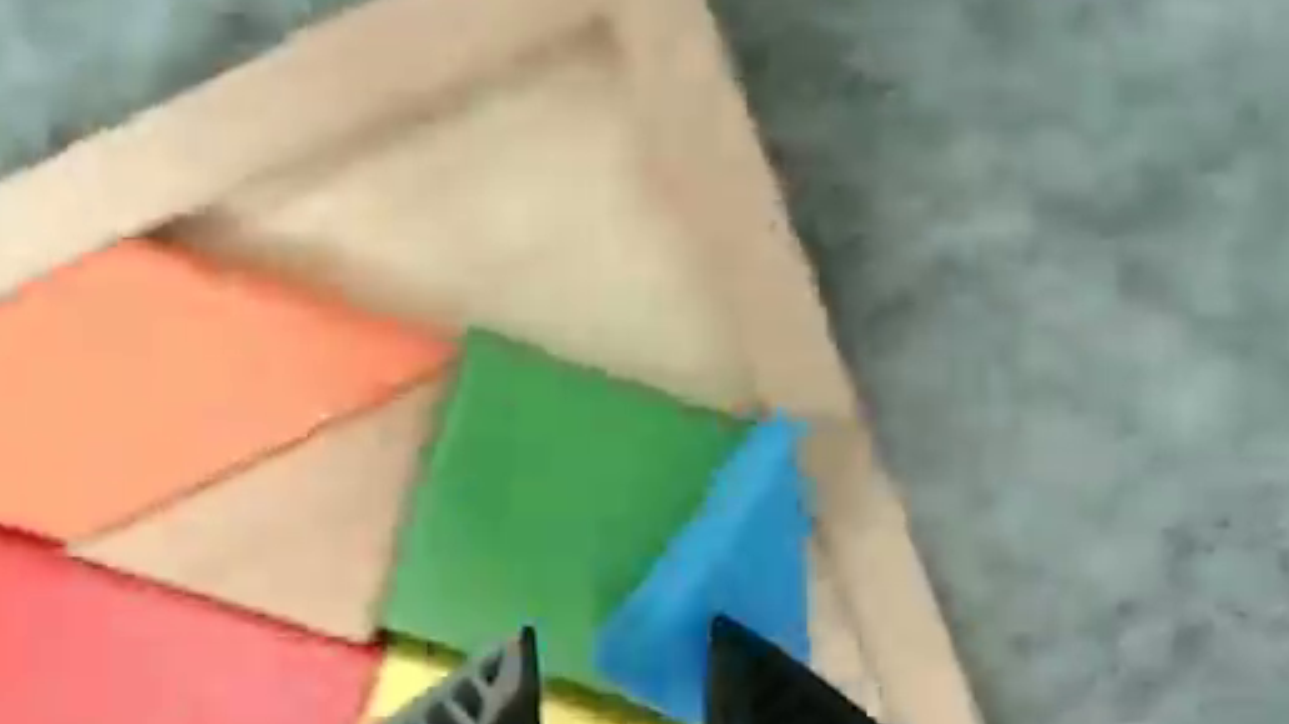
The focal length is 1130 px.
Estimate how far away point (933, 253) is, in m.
0.13
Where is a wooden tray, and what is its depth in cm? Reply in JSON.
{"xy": [768, 268], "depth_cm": 12.0}
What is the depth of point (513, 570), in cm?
13.2
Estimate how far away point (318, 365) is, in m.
0.12
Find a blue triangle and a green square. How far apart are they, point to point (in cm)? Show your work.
Blue triangle: pixel (730, 545), depth: about 12.7 cm
Green square: pixel (545, 480), depth: about 12.9 cm
Offset in the image plane: about 2.2 cm
Depth offset = 12.9 - 12.7 = 0.2 cm
Total distance = sqrt(offset in the image plane^2 + depth offset^2) = sqrt(2.2^2 + 0.2^2) = 2.2 cm
